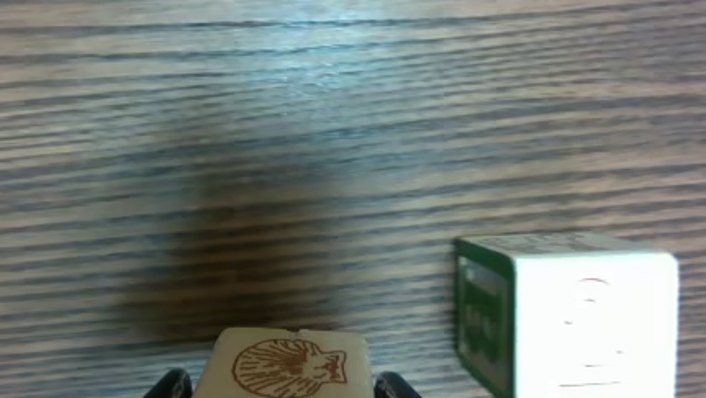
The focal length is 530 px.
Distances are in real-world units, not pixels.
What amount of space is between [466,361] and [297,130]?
0.064 meters

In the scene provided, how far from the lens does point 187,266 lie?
117mm

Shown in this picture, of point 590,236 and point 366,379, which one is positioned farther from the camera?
point 590,236

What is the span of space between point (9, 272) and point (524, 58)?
127mm

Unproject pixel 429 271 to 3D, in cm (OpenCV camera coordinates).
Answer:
(1.7, 1.7, 12.8)

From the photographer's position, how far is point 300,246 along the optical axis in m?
0.121

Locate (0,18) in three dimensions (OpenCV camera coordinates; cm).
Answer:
(-7.6, -3.9, 10.6)

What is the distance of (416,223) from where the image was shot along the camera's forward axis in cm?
12.6

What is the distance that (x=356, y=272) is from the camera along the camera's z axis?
0.124m

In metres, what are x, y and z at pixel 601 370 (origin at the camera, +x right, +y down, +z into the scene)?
(0.045, 0.031, 0.102)

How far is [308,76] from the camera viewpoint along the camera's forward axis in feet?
0.392

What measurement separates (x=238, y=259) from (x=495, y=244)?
5.6 cm

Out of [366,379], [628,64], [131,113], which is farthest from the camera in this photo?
[628,64]

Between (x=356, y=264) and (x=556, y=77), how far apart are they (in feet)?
0.208

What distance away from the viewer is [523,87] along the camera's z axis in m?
0.129

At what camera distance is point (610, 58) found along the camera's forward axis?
133 mm

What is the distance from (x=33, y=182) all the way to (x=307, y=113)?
0.206ft

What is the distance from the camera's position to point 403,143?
124 mm

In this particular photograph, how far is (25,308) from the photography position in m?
0.110

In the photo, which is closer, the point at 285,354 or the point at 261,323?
the point at 285,354

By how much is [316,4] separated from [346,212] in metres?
0.047

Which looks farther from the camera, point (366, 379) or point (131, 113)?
point (131, 113)

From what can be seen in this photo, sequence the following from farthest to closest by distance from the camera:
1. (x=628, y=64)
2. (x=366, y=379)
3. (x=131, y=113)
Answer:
(x=628, y=64) → (x=131, y=113) → (x=366, y=379)
